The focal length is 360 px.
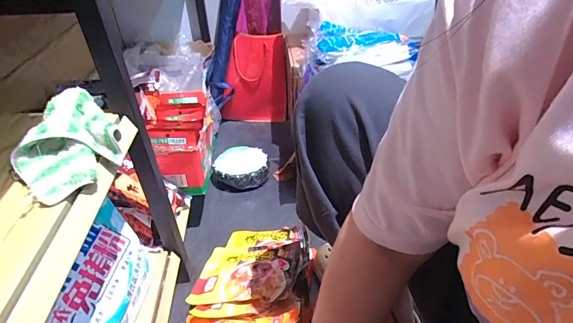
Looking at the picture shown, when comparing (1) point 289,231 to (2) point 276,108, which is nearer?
(1) point 289,231

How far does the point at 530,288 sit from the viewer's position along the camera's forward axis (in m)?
0.18

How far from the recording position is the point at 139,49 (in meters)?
1.34

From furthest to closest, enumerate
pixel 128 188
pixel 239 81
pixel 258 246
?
pixel 239 81, pixel 258 246, pixel 128 188

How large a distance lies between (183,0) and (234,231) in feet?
3.42

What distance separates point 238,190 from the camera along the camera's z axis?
1088 mm

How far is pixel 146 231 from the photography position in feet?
2.42

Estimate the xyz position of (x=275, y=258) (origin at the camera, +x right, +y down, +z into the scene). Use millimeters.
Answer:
(-25, 212, 774)

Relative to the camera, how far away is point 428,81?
245 mm

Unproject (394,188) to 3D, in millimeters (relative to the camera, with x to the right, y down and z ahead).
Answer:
(91, 23, 298)

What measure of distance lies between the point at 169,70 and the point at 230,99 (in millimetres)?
247

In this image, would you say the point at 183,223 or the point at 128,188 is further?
the point at 183,223

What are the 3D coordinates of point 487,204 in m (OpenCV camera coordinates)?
(0.123, 0.027, 0.217)

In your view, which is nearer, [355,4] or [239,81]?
[355,4]

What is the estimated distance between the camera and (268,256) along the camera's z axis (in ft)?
2.55

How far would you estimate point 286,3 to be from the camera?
1.17 meters

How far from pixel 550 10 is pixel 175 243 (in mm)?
726

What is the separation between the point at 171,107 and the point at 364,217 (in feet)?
2.42

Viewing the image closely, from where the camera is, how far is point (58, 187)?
38.9cm

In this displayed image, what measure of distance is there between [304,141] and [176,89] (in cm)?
70.4

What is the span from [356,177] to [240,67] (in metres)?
1.03

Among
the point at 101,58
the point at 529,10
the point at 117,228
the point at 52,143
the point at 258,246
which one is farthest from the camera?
the point at 258,246

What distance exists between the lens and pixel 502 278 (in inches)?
7.71
